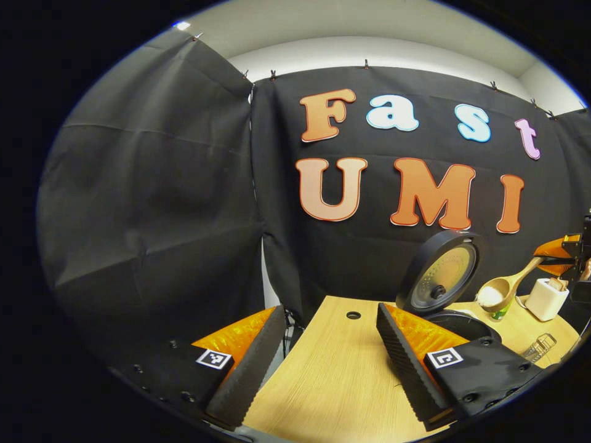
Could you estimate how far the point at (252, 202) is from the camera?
Its depth is about 40.6 in.
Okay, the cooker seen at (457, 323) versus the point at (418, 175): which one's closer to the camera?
The cooker seen at (457, 323) is the nearer one.
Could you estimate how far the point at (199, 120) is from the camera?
Roughly 25.4 in from the viewpoint.
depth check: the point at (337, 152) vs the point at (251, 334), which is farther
That's the point at (337, 152).
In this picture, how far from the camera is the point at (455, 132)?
The camera is 22.9 in from the point at (455, 132).
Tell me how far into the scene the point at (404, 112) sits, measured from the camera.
About 26.6 in.
